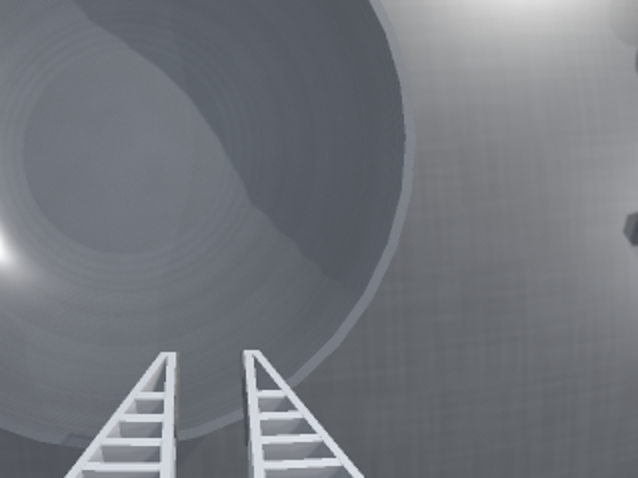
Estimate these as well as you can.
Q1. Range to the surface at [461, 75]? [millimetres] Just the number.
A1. 260

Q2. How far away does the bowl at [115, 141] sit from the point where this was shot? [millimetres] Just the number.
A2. 240

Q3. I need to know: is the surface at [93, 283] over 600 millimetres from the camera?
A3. no

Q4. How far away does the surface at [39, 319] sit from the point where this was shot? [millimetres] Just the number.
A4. 225

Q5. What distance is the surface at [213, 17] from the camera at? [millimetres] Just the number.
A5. 236

